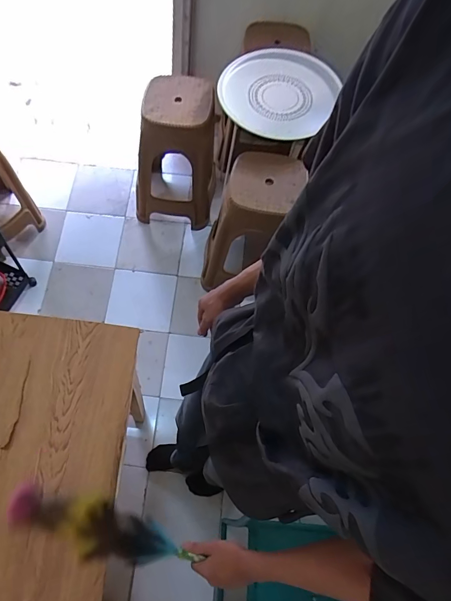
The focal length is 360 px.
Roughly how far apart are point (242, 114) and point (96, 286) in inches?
35.05

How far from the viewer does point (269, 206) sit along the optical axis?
1.404m

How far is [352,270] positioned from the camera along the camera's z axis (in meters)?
0.260

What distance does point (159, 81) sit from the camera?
5.361 ft

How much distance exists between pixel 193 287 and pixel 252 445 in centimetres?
129.6

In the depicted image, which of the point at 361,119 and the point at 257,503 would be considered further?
the point at 257,503

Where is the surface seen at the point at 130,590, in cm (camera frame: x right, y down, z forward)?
(-33.2, 104.0, 101.6)

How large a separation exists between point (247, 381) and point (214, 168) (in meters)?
1.656

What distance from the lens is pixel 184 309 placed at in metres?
1.637

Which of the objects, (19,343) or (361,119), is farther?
(19,343)

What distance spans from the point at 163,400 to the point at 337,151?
4.061ft

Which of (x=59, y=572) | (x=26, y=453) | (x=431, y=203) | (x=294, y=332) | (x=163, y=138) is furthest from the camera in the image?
(x=163, y=138)

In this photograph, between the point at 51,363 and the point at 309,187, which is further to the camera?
the point at 51,363

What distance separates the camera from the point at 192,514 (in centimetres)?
115.7

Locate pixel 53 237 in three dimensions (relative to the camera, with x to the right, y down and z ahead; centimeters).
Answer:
(-87.1, -28.5, 180.6)

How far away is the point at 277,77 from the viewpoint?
1.646 meters

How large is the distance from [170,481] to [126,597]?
442 mm

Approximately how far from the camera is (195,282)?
1.697 meters

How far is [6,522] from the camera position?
0.545 metres

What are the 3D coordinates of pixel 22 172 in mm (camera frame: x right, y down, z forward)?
(-1113, -648, 2024)

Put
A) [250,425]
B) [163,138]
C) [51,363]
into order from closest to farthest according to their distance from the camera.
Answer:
[250,425] → [51,363] → [163,138]

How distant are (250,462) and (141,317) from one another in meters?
1.231

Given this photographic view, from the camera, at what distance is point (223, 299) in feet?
2.349
